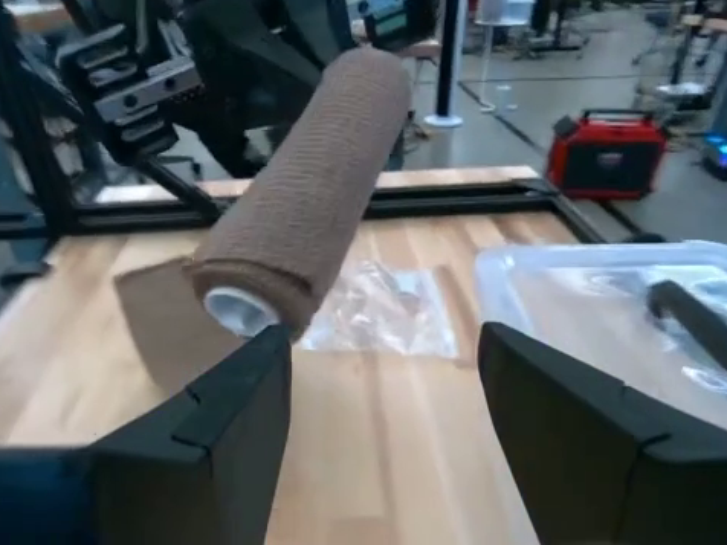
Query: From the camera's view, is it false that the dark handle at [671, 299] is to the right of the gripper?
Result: No.
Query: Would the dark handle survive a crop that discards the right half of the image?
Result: No.
